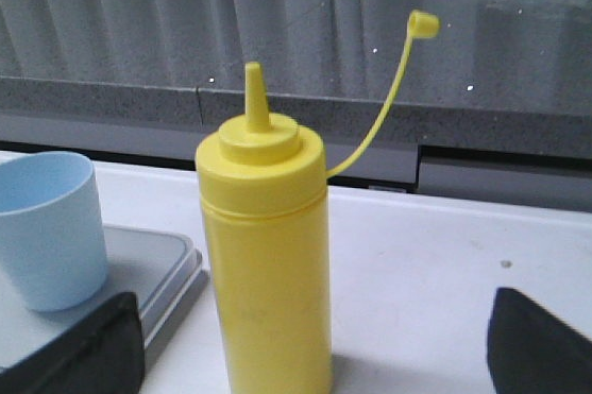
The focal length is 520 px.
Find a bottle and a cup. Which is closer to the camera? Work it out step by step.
Bottle: at (261, 172), depth: about 22.9 cm
Cup: at (39, 224), depth: about 30.2 cm
Compare the depths: 22.9 < 30.2
Closer to the camera: bottle
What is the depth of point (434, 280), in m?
0.406
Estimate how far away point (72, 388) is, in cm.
8.4
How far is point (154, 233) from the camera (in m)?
0.418
